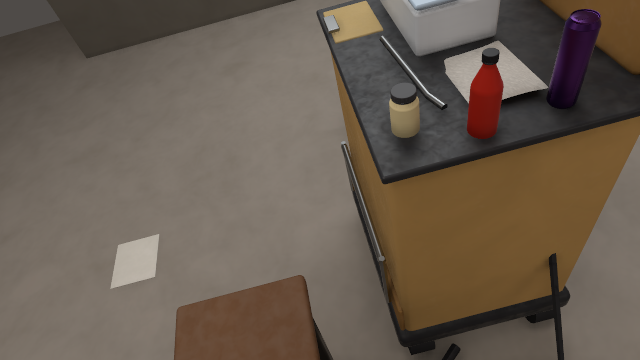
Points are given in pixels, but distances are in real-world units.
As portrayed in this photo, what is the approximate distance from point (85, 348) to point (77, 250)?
2.249ft

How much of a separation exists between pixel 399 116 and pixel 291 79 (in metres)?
2.513

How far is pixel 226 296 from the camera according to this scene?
49.88 inches

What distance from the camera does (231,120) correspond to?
3.161 metres

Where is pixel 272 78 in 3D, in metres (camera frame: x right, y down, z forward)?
(-0.383, -0.819, 3.424)

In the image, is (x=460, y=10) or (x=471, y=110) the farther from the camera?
(x=460, y=10)

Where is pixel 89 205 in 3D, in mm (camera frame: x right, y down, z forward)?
(-1545, 171, 2844)

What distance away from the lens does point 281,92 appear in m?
3.273

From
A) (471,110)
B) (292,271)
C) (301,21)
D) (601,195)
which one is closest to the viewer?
(471,110)

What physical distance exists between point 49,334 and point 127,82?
7.694 ft

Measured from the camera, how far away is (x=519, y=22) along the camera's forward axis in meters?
1.237

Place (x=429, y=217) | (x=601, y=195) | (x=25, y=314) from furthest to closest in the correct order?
(x=25, y=314) > (x=601, y=195) > (x=429, y=217)

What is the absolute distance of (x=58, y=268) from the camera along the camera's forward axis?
2.530 meters

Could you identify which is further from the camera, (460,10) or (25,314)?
(25,314)

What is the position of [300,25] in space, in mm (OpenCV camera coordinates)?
(-180, -1424, 3909)

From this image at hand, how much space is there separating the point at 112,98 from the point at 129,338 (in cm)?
233.1

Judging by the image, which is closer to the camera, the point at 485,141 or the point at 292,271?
the point at 485,141

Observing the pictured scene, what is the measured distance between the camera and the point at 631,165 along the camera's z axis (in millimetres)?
2237

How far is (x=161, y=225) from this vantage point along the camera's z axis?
2.599 m

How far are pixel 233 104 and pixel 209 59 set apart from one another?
2.611 ft

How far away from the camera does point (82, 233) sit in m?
2.683

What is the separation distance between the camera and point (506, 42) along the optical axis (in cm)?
118.6

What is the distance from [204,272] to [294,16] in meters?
2.725
